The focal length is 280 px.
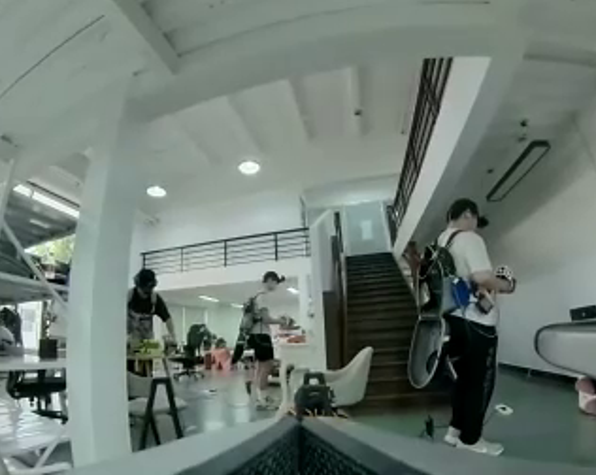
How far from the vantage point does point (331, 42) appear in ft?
4.58

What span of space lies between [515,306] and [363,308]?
2352mm

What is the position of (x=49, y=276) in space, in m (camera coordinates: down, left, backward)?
(0.191, 1.517, -1.392)

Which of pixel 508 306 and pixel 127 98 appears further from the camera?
pixel 508 306

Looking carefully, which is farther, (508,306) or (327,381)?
(508,306)

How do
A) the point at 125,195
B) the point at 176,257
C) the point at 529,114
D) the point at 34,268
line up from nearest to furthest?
the point at 34,268, the point at 125,195, the point at 529,114, the point at 176,257

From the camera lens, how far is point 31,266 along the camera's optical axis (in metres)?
1.08

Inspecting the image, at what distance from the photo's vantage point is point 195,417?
2.66 meters

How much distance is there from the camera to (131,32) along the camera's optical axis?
4.118 feet

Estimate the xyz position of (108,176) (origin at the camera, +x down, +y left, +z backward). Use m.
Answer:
(-0.367, 1.045, -1.410)

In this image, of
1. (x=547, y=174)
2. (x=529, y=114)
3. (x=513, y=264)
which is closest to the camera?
(x=529, y=114)

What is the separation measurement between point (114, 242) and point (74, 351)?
0.61 m

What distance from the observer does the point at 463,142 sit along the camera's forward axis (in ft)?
7.33

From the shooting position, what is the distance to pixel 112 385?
115.8 cm

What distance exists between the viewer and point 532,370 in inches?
116.27

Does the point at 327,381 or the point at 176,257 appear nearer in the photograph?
the point at 327,381

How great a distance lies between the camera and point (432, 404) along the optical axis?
2.54m

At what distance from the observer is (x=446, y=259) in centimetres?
165.5

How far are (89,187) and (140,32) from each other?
90.0cm

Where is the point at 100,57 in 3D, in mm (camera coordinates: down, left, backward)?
(-1214, 1252, -1499)

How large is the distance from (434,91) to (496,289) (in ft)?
7.39

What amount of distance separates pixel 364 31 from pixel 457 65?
104.8 cm

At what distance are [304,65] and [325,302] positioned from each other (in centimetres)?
214.0
